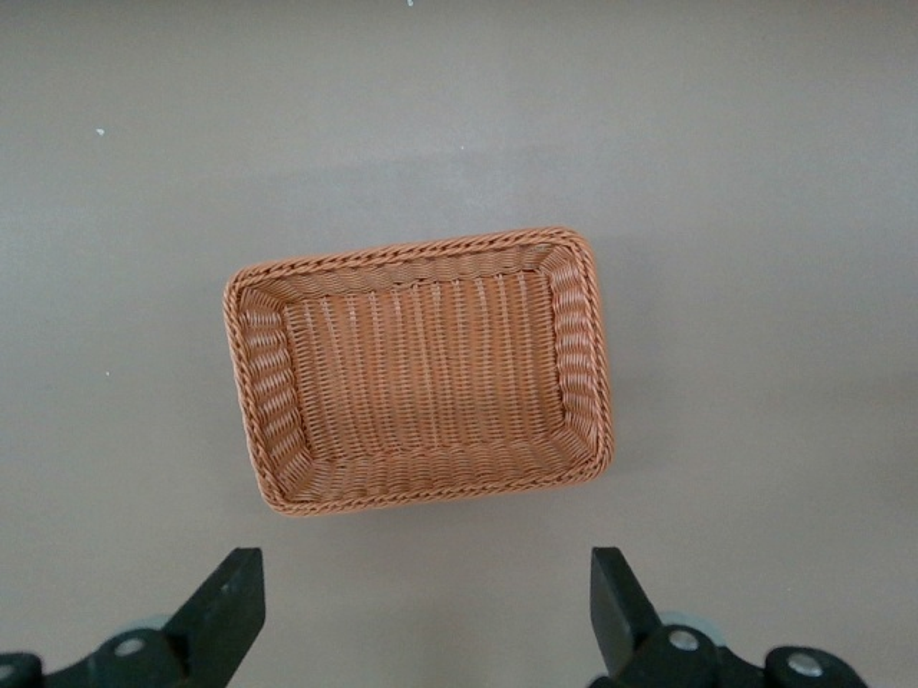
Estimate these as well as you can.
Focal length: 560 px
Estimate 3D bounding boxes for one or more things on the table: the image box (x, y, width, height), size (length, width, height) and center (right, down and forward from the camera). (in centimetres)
- brown wicker basket: [224, 228, 388, 288]; [32.8, 23.7, 7.6]; [-3.2, 2.6, 53.8] cm

